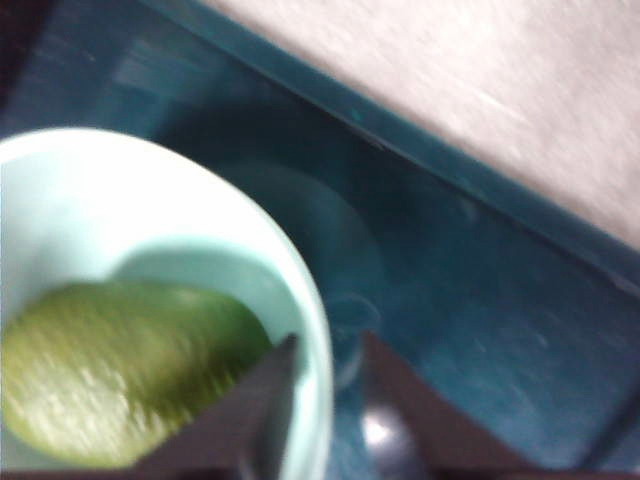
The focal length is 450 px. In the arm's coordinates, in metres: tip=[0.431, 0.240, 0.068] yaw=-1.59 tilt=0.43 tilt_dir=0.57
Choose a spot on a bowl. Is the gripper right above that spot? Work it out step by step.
Bowl: at (101, 205)
Spot straight below the gripper: (331, 346)
Error right in the image ≈ -0.063 m
Error up in the image ≈ 0.038 m
Image right, in the arm's axes = (cos(yaw), sin(yaw)) = (cos(-1.59), sin(-1.59)) = (-0.019, -1.000)
Image up, in the arm's axes = (-sin(yaw), cos(yaw)) = (1.000, -0.019)
Move = error right · image right + error up · image up = -0.063 · (-0.019, -1.000) + 0.038 · (1.000, -0.019) = (0.039, 0.062) m
Goal = tip + move = (0.431, 0.240) + (0.039, 0.062) = (0.470, 0.302) m
Length of the move = √(0.039² + 0.062²) = 0.073 m
Lined up (within 0.02 m)? 0.073 ≥ 0.02, so no
